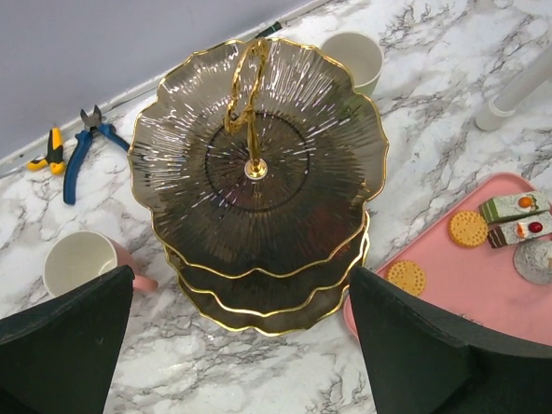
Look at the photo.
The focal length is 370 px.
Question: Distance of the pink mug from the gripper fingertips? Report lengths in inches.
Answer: 13.3

